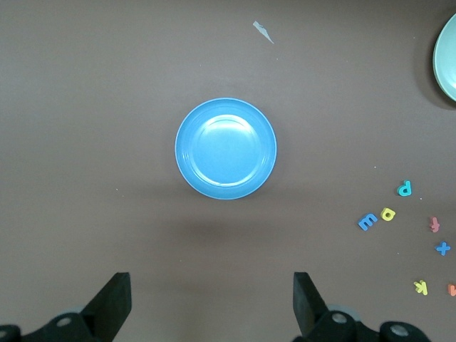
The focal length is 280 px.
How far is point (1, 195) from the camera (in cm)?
56.9
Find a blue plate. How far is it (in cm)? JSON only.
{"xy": [225, 139], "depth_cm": 55.0}
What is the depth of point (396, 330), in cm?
9.5
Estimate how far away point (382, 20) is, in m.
0.53
